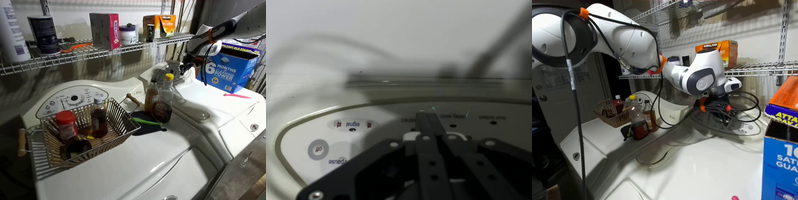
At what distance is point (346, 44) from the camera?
8.55 inches

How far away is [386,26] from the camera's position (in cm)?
20.6

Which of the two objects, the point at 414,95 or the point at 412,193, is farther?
the point at 414,95

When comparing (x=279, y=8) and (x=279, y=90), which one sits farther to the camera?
(x=279, y=90)

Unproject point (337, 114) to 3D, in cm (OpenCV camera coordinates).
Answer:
(-5.8, 1.4, 21.5)

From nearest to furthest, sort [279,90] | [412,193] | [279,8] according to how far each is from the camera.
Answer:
[412,193]
[279,8]
[279,90]

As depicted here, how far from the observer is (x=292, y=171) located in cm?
19.4

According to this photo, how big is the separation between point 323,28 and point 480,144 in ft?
0.54

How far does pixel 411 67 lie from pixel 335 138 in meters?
0.10

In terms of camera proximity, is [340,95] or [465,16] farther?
[340,95]

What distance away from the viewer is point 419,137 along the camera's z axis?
129 millimetres

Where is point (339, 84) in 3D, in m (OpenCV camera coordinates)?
(-0.061, -0.015, 0.233)

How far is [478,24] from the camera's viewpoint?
0.21 metres

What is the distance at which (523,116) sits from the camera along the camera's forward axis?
221 millimetres

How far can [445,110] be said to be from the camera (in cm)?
22.0

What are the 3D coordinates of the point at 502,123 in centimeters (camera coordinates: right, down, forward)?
(9.4, 2.1, 21.7)

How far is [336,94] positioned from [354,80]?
25mm

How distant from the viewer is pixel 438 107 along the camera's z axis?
0.22 metres

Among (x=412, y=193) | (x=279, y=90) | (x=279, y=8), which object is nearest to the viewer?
(x=412, y=193)

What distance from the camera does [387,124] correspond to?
212 mm

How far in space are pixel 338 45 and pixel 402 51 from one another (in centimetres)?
6.2

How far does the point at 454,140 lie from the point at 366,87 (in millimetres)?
128

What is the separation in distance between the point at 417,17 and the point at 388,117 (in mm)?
92
